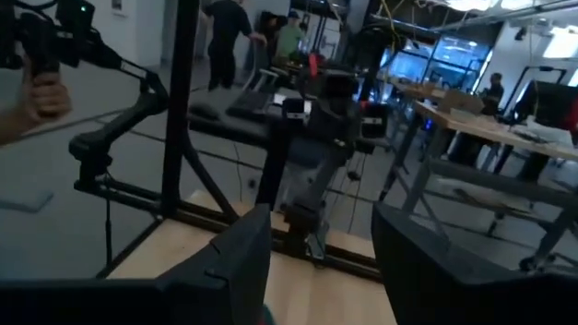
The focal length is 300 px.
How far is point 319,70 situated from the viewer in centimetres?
55.3

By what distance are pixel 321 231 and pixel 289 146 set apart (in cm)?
35.7

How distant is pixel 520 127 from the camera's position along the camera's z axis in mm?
2516

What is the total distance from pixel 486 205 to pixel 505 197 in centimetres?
23.2

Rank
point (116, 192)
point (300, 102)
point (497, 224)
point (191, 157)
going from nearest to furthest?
point (300, 102) < point (191, 157) < point (116, 192) < point (497, 224)

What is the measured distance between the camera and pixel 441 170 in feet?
7.370

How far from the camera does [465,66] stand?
5.033 metres

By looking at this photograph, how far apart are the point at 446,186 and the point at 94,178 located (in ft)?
8.600

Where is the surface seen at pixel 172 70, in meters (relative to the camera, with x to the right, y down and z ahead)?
(-0.264, -0.208, 0.682)

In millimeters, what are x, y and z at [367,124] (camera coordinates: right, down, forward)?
(141, -69, 539)

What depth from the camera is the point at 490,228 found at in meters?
3.167

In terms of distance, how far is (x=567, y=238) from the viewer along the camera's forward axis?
288.6cm

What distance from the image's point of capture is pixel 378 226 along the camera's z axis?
0.095 m

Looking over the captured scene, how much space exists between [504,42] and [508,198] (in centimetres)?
357.8

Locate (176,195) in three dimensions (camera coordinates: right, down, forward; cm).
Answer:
(-30.2, 8.8, 80.5)

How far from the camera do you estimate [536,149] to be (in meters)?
2.114

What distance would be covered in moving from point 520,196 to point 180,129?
8.554 feet

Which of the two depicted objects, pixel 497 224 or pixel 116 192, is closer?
pixel 116 192

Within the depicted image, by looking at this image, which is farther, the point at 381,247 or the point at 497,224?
the point at 497,224

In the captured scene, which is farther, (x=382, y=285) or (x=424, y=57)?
(x=424, y=57)

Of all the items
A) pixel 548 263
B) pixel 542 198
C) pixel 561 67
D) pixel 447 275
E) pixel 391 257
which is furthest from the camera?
pixel 561 67

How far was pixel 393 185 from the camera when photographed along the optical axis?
10.026ft

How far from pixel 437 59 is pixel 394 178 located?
3191 millimetres
